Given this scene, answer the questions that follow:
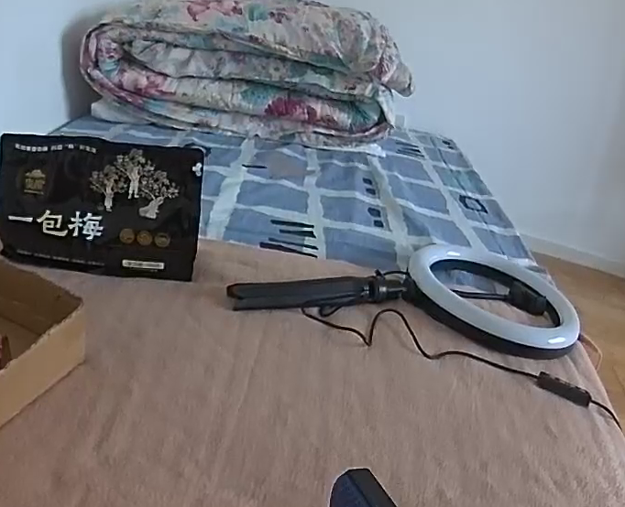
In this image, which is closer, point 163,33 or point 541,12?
point 163,33

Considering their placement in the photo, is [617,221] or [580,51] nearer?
[580,51]

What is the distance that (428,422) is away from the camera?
496mm

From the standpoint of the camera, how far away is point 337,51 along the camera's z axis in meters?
1.158

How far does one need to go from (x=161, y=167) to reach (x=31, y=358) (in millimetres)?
272

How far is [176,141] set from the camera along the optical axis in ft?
3.802

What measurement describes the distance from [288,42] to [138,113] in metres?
0.380

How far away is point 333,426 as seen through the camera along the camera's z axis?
464 mm

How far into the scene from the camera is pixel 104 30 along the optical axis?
112.7cm

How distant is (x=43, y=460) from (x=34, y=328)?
0.165m

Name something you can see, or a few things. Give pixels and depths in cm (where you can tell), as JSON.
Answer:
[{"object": "shallow cardboard box", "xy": [14, 388], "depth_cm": 37.3}, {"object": "cable", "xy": [563, 387]}, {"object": "black snack bag", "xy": [101, 219], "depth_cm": 59.0}]

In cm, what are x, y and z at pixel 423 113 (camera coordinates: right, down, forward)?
(36.2, -42.9, 170.4)

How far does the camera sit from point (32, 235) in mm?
579

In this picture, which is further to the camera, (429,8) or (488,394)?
(429,8)

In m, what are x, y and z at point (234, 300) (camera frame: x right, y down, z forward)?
(-0.086, 0.051, 0.612)

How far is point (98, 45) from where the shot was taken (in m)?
1.144

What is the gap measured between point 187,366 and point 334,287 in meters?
0.211

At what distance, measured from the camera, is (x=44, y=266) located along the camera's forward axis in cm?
59.8
